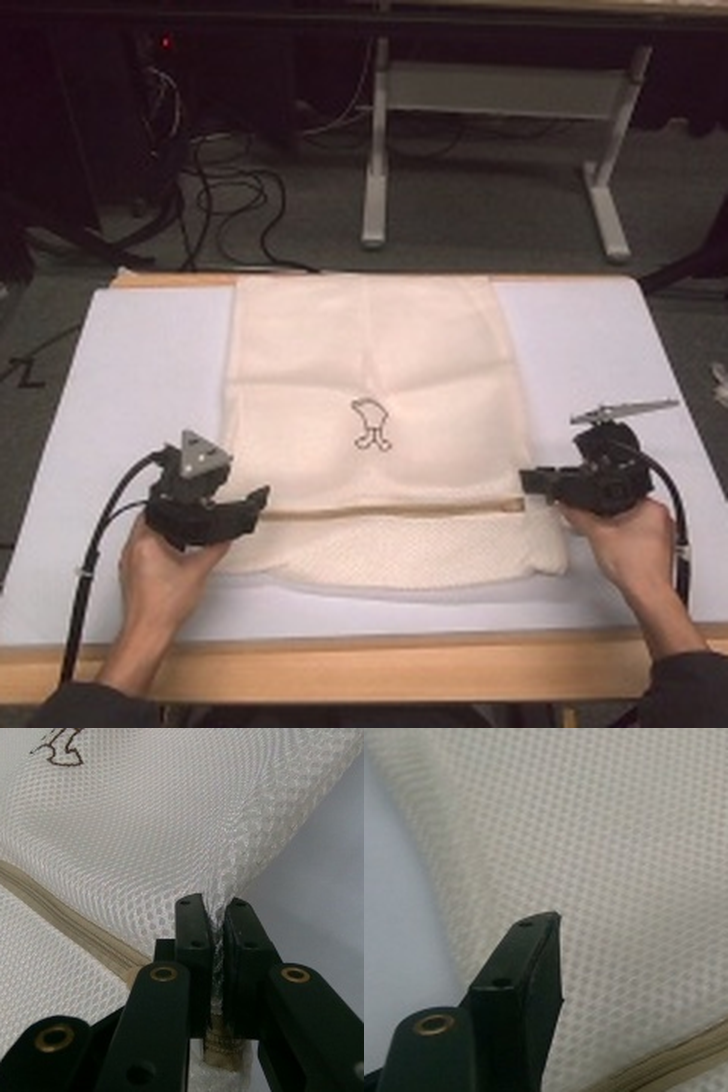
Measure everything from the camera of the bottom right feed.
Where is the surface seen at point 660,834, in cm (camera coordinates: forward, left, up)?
(17.5, -4.7, 3.1)

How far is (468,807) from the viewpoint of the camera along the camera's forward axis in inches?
7.62

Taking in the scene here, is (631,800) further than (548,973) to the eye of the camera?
Yes

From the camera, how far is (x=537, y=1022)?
0.08m

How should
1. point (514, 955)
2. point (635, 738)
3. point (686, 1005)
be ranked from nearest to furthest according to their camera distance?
1. point (514, 955)
2. point (686, 1005)
3. point (635, 738)

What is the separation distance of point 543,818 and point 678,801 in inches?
2.28

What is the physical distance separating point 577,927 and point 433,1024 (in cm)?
9.4

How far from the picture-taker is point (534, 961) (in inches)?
3.13

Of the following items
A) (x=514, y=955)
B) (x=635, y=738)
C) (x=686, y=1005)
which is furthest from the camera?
(x=635, y=738)

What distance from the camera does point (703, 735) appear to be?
193mm

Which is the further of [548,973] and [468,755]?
[468,755]

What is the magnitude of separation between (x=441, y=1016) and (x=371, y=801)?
15.6 centimetres

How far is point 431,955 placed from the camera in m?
0.16

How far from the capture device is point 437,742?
21.5cm

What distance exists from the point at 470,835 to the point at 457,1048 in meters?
0.13

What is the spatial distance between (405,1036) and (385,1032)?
8.9 cm

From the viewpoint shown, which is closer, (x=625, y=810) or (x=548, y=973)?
(x=548, y=973)

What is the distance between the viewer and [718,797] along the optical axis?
18.0 cm

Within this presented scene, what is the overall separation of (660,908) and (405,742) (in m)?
0.14

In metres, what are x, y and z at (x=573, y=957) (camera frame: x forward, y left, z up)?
(0.154, -0.010, -0.017)

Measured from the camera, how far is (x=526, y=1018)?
7.2cm

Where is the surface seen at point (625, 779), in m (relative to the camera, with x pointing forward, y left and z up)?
(0.190, -0.035, 0.057)

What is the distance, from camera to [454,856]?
0.596 ft
